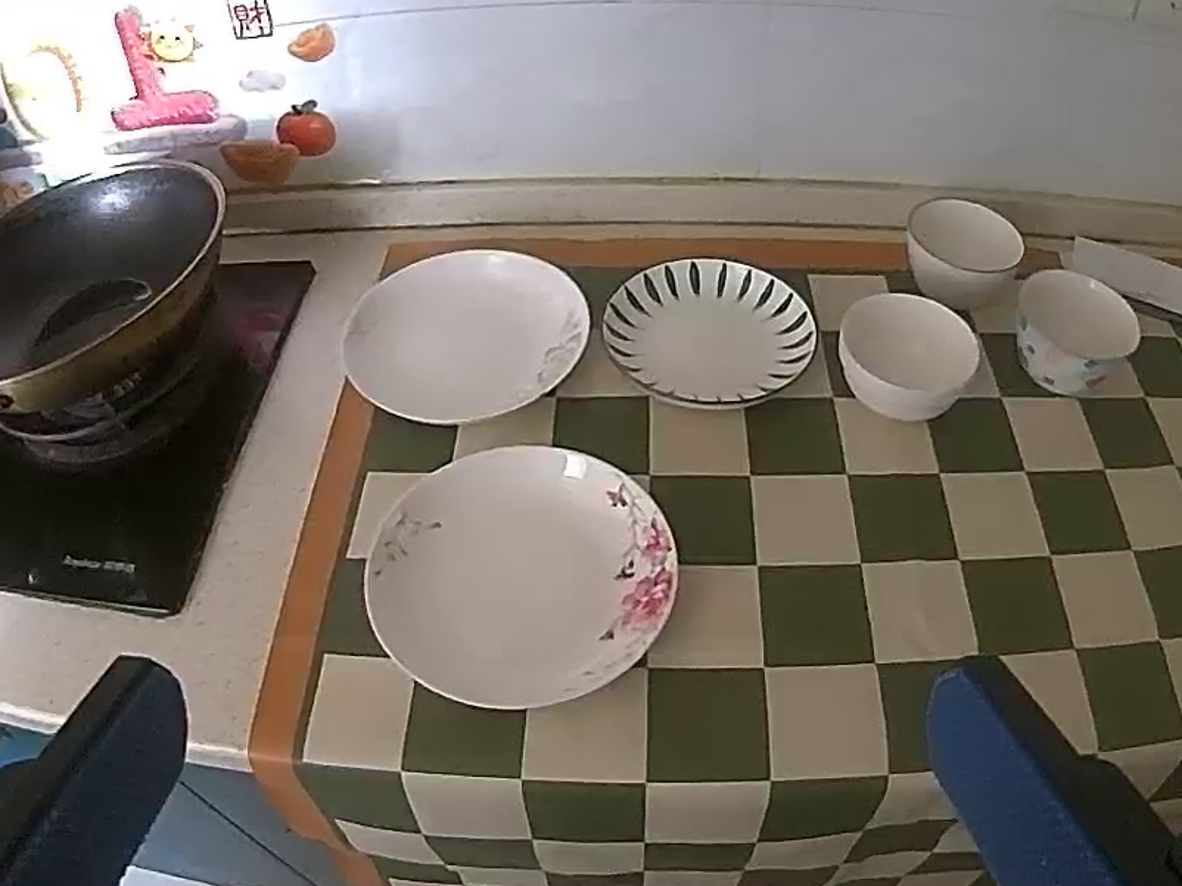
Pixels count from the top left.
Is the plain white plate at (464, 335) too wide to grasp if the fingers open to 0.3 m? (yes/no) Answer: No.
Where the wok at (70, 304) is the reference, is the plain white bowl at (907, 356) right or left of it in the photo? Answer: Right.
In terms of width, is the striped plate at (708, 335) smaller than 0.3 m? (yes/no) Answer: Yes.
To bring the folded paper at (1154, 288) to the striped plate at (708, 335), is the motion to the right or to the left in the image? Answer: Left.
